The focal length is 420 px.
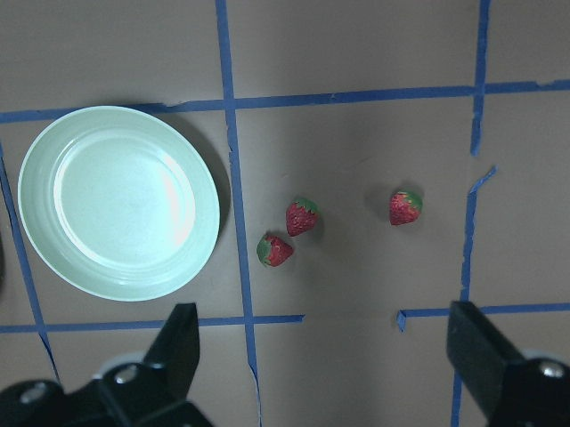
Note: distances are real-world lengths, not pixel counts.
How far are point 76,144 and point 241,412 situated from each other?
0.36m

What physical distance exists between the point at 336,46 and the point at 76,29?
0.24m

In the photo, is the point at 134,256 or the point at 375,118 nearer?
the point at 375,118

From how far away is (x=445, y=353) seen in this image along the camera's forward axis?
478 mm

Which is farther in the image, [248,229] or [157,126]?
[248,229]

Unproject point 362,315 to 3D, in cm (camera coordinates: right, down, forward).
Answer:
(7.9, 11.6, 46.5)

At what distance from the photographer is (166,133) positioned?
39.2 cm

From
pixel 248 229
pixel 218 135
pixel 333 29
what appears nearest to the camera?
pixel 333 29

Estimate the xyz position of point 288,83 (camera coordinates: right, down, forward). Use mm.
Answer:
(-4, -121, 393)

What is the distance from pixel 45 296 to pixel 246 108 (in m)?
0.31

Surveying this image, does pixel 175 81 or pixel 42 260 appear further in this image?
pixel 42 260

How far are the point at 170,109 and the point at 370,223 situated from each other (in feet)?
0.75

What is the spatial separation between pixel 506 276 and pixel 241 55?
357 millimetres

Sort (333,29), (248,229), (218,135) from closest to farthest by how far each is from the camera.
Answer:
(333,29) → (218,135) → (248,229)

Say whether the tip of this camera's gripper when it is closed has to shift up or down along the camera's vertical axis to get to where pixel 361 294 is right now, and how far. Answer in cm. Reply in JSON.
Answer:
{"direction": "down", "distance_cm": 5.2}

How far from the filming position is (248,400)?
50.0cm

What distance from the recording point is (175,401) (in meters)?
0.09

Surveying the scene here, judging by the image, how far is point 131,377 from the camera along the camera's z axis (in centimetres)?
9.8

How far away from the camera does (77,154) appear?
40.8 centimetres

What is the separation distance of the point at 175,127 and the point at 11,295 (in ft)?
0.89

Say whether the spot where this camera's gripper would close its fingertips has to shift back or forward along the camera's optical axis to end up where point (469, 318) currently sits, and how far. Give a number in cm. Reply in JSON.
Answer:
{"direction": "back", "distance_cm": 3.0}

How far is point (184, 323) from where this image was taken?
0.13m

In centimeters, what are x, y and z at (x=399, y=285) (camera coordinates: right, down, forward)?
(11.7, 8.0, 45.3)

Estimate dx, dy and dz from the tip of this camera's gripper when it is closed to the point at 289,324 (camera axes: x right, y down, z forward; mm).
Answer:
(-15, 88, 309)

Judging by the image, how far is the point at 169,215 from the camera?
1.401ft

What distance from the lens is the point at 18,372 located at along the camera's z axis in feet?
1.61

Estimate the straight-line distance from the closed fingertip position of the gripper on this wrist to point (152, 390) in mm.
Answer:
78
